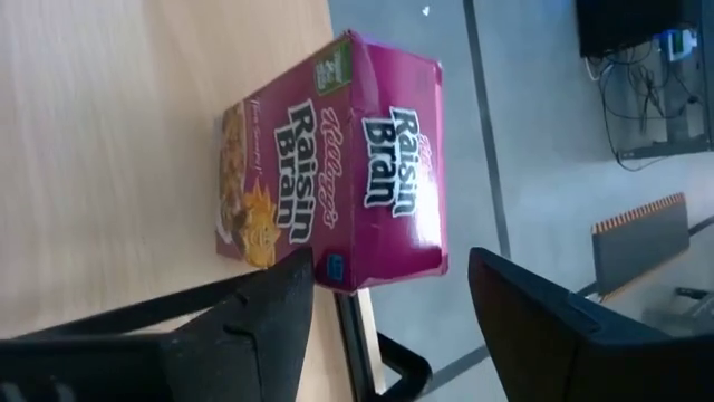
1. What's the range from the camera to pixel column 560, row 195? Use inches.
Roughly 84.5 in.
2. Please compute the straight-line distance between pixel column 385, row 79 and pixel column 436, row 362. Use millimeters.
Approximately 1638 mm.
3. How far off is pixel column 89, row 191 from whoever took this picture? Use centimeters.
Roughly 16.4 cm from the viewpoint.
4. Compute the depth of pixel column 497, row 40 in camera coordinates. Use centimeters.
184.3 cm from the camera.
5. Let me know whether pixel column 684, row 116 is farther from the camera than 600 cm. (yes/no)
No
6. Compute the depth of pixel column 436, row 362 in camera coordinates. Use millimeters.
1543 mm, roughly.
